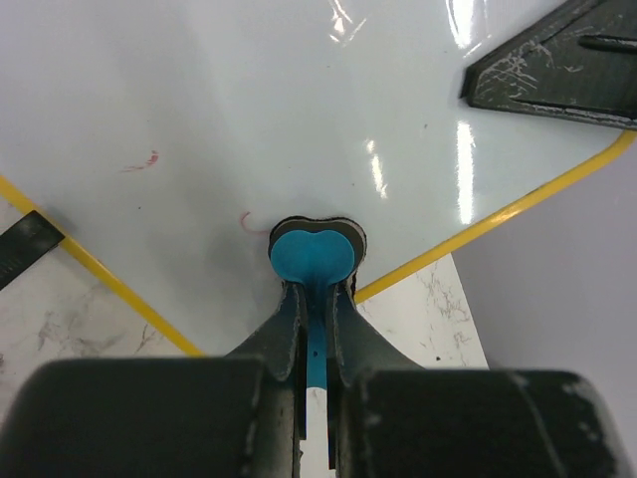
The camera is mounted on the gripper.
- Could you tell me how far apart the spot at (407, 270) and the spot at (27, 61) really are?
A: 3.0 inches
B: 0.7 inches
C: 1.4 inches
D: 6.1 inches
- D
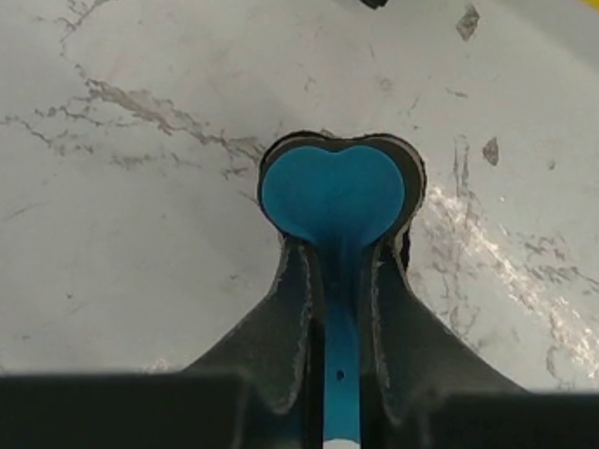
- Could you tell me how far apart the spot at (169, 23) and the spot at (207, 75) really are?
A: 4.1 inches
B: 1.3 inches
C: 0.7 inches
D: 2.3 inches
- C
